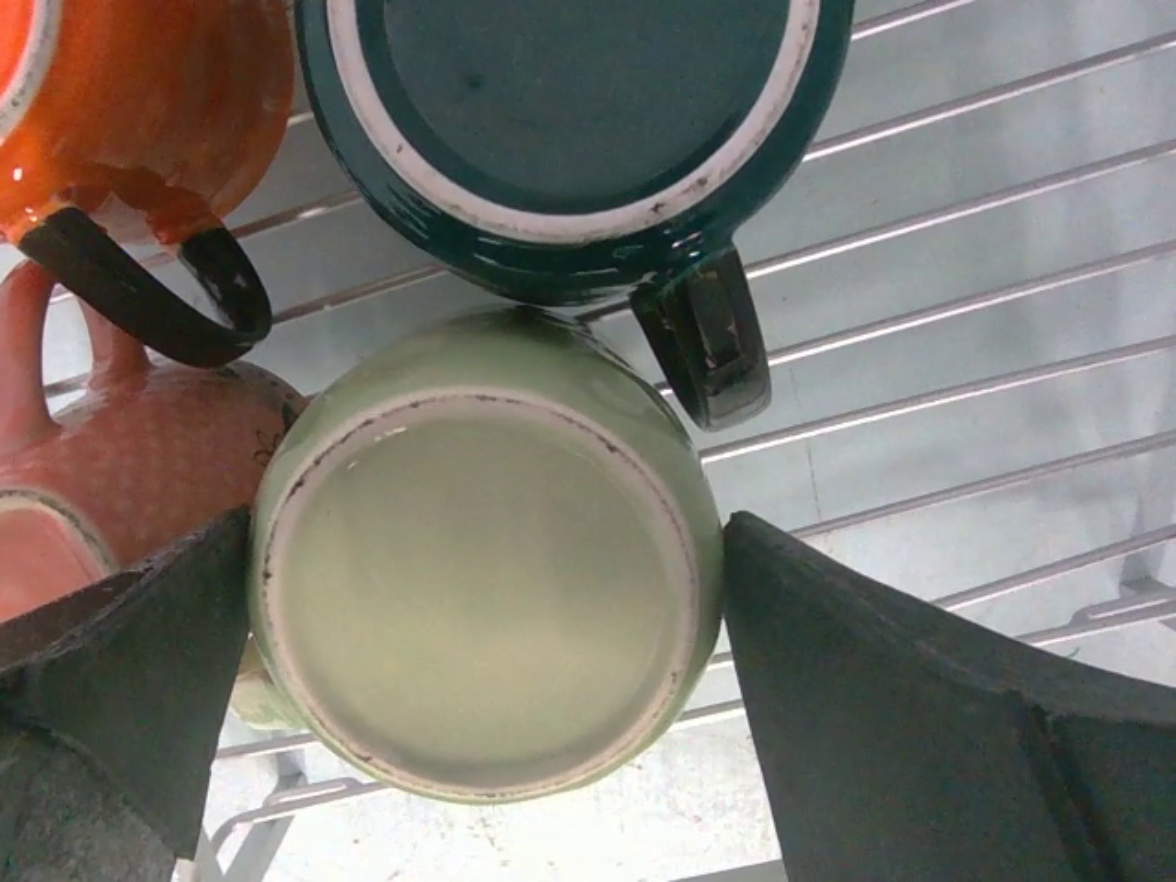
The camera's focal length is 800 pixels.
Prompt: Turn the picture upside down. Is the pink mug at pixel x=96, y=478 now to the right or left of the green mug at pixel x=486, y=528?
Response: right

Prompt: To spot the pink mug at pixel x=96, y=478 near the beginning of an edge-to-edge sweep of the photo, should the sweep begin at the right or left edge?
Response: left

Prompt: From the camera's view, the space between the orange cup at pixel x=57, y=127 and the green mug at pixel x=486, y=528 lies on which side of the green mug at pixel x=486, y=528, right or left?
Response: left

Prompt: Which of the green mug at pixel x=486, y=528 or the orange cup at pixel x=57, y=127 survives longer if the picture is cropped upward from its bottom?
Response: the orange cup

